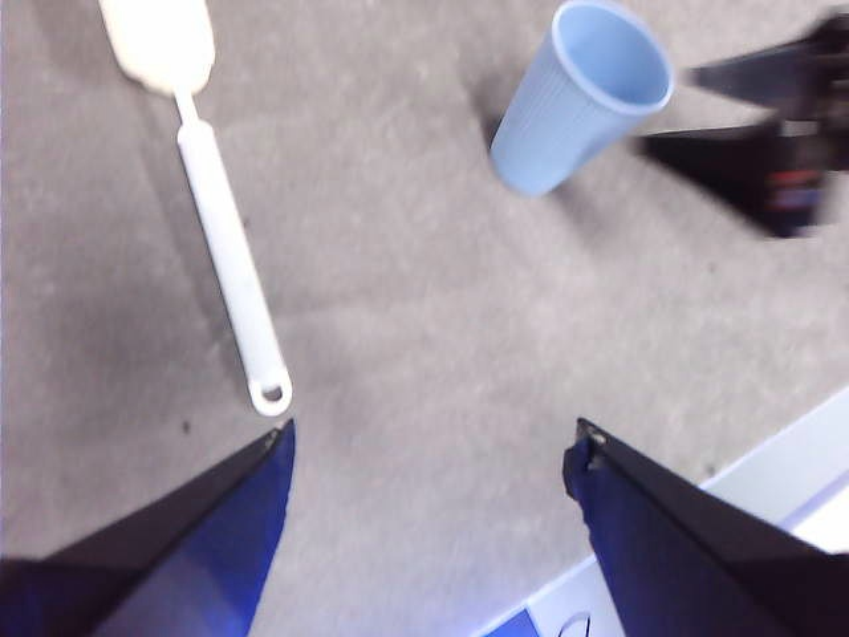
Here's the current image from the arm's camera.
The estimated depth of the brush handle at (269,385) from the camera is 30.5 centimeters.
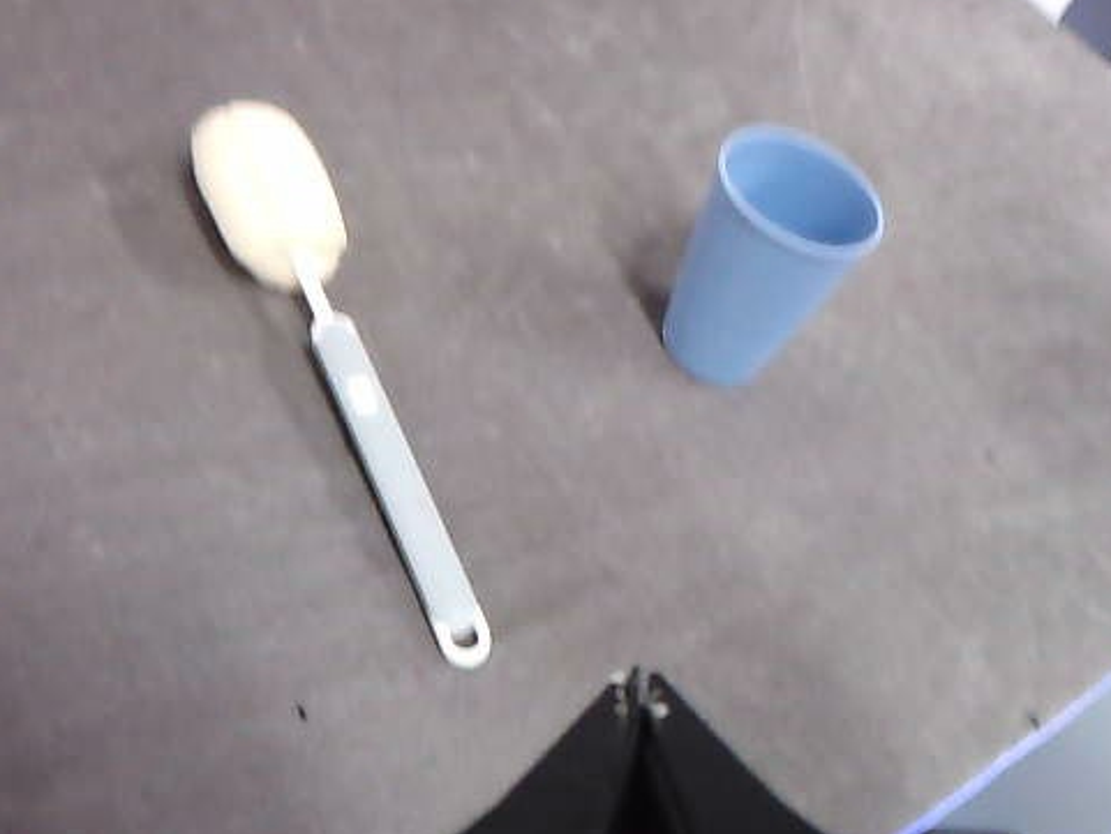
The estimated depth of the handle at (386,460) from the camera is 41.9 centimeters.
